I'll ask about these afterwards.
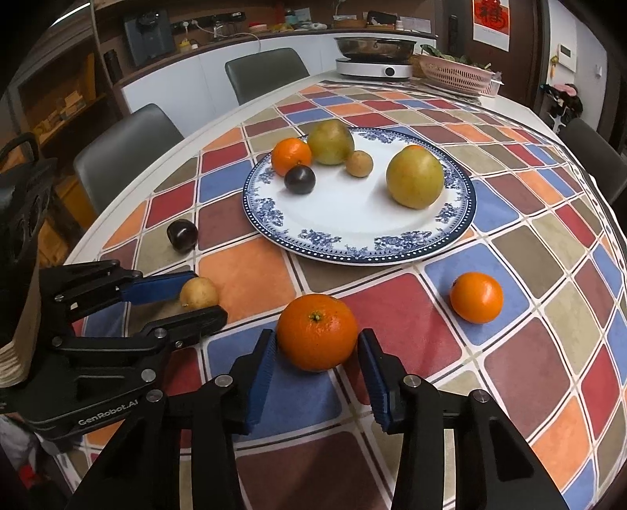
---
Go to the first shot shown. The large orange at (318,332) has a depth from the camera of 10.4 cm.
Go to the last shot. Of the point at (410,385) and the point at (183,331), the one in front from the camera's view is the point at (410,385).
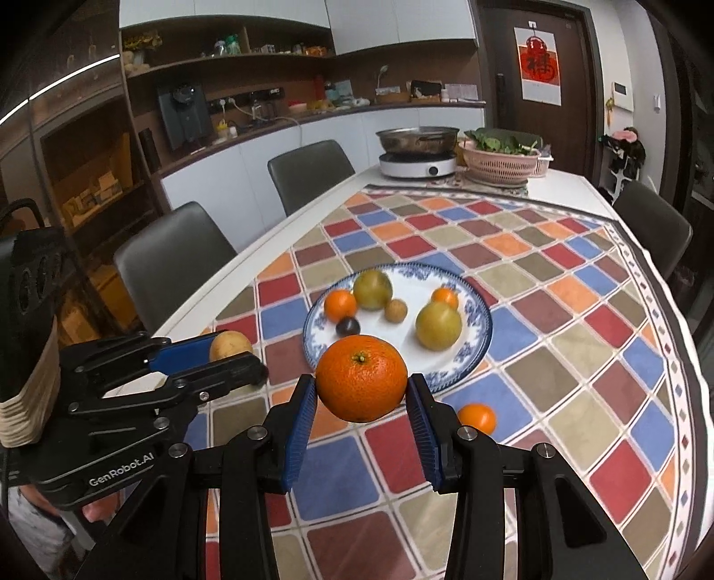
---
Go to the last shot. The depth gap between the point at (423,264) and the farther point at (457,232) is 8.8 cm.
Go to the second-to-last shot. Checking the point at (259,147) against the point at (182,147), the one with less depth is the point at (259,147).
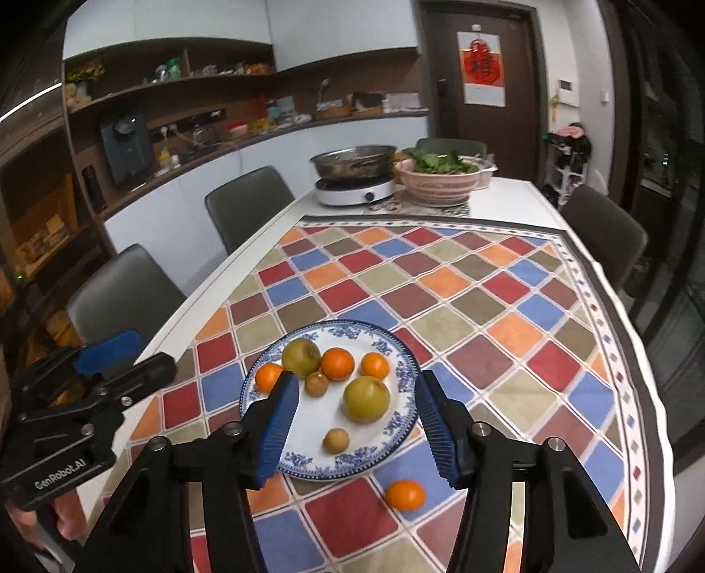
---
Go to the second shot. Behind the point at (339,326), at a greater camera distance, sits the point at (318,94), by 147.4 cm.
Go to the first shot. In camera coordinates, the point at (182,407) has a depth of 6.0 cm.
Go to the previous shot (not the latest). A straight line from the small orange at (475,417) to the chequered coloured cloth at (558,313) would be 20.3 cm long.
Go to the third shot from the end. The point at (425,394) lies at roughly 6.5 cm from the camera.
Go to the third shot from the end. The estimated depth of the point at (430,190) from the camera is 16.3 cm.
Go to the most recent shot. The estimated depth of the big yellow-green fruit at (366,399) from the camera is 25.3 cm.
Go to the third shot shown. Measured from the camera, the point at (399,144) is 161.6 cm away.
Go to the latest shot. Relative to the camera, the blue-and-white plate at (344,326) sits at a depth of 37.6 cm.
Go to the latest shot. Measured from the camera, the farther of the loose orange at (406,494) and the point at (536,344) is the point at (536,344).
